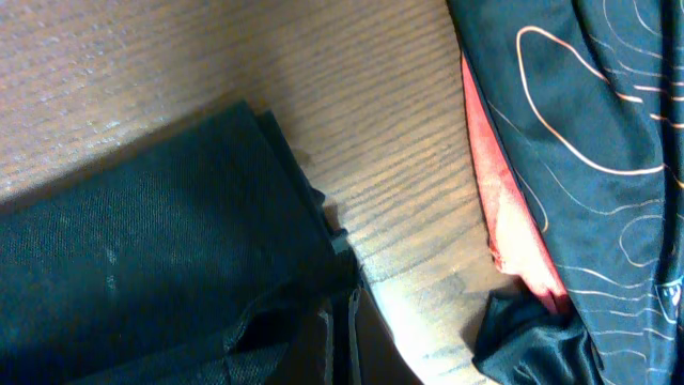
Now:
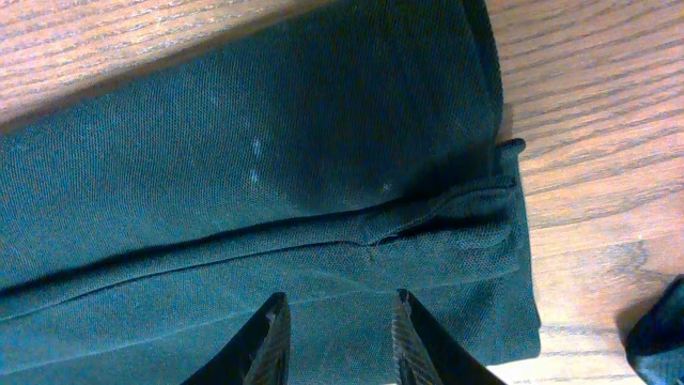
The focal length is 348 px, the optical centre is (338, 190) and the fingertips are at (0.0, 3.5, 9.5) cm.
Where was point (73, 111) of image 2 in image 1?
out of view
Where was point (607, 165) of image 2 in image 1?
[412, 224]
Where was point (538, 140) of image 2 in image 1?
[356, 218]
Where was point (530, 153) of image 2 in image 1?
[354, 228]
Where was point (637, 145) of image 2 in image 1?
[426, 207]
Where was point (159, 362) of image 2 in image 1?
out of view
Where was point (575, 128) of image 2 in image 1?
[380, 204]
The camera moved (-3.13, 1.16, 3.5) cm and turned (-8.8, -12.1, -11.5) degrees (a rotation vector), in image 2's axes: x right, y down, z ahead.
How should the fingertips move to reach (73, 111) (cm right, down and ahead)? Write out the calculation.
Same point in image 1: out of view, so can't triangulate
Estimated depth ≈ 12.8 cm
Right of the camera ≈ -9.9 cm
Down from the camera ≈ -3.0 cm
From the fingertips = (right, down, depth) - fingertips = (-9.9, -3.0, 12.8) - (0.0, 3.5, 9.5) = (-9.9, -6.5, 3.3) cm
If I closed now, would that point be between the fingertips? no
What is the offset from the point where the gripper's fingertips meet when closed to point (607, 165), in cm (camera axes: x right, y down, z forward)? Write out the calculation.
Same point in image 1: (412, 224)
Lens distortion: small
Corrected for the turn = (412, 224) rotated by (8.8, 12.1, 11.5) degrees = (489, 194)
Disparity in x = 489 - 607 = -118 px
Pixels from centre = 489 - 338 = 151 px
Depth = (focal length * move right - pixels from centre * move ahead) / disparity = (348 * (-3.13) - 151 * 3.5) / (-118) = (-1089.24 - 528.5) / (-118) = -1617.74 / (-118) = 13.7 cm
Right of the camera = (x - centre x) * depth / focal length = (607 - 338) * 13.7 / 348 = 10.6 cm
Down from the camera = (y - centre y) * depth / focal length = (165 - 190) * 13.7 / 348 = -1.0 cm
From the fingertips = (right, down, depth) - fingertips = (10.6, -1.0, 13.7) - (0.0, 3.5, 9.5) = (10.6, -4.5, 4.2) cm
If I closed now, would that point be between the fingertips? no
